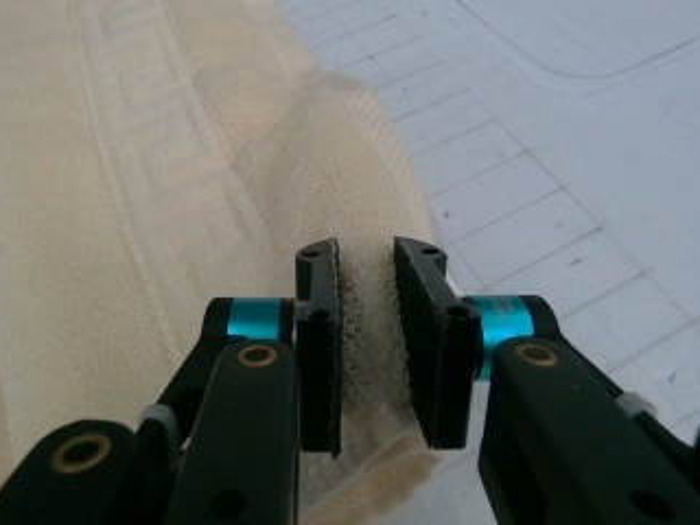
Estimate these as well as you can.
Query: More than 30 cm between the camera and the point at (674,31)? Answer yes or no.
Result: no
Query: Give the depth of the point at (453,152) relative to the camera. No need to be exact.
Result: It's about 18 cm away.
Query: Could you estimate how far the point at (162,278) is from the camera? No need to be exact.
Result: 16 cm or so.
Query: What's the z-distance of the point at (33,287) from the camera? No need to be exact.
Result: It's about 16 cm away.
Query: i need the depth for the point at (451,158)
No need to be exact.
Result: It's roughly 18 cm from the lens.
